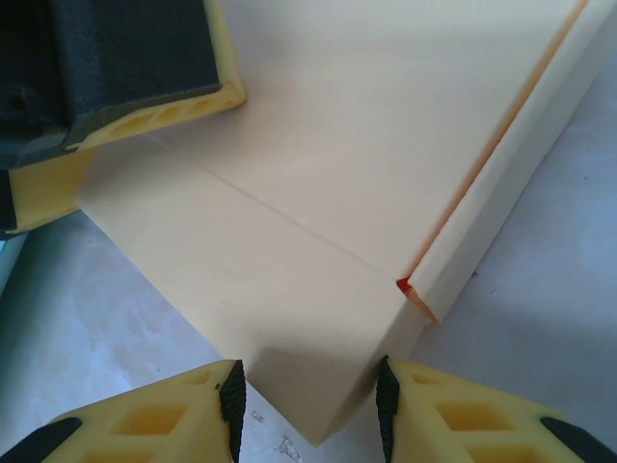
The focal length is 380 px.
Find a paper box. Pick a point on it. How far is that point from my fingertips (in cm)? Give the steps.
Where the fingertips would meet: at (311, 378), depth ≈ 9.3 cm
Paper box: at (318, 144), depth ≈ 10.6 cm
Ahead = object depth - fingertip depth = 10.6 - 9.3 = 1.3 cm
Right of the fingertips ≈ 0.2 cm
Down from the fingertips ≈ -6.1 cm
Straight-line distance = √(ahead² + right² + down²) = √(1.3² + 0.2² + (-6.1)²) = 6.2 cm
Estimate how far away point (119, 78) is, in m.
0.076
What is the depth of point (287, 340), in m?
0.097
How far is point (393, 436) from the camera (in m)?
0.079
